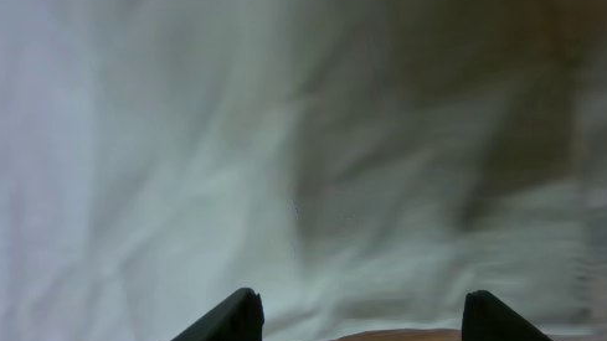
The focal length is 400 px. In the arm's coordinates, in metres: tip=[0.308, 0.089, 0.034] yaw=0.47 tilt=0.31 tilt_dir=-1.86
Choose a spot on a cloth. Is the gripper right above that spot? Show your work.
Cloth: at (328, 123)
Where the gripper would land: (391, 189)
Gap right in the picture ≈ -0.020 m
Gap up in the picture ≈ 0.023 m
Picture right, in the arm's axes = (cos(yaw), sin(yaw)) = (cos(0.47), sin(0.47)) = (0.892, 0.453)
Picture up, in the arm's axes = (-sin(yaw), cos(yaw)) = (-0.453, 0.892)
Move = gap right × picture right + gap up × picture up = -0.020 × (0.892, 0.453) + 0.023 × (-0.453, 0.892) = (-0.028, 0.011) m
New position = tip + move = (0.308, 0.089) + (-0.028, 0.011) = (0.280, 0.100) m
Distance to move = √((-0.028)² + 0.011²) = 0.030 m
Lined up (within 0.02 m)? 0.030 ≥ 0.02, so no
